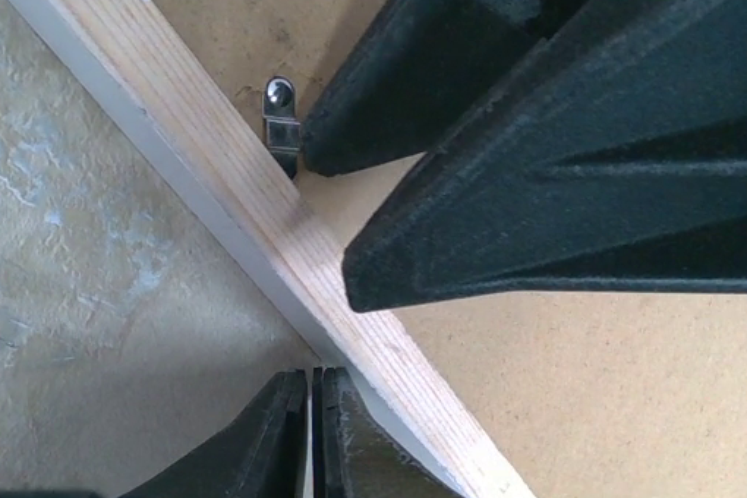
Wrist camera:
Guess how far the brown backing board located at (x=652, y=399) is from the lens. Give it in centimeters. 21
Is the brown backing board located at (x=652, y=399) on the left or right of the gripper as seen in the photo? right
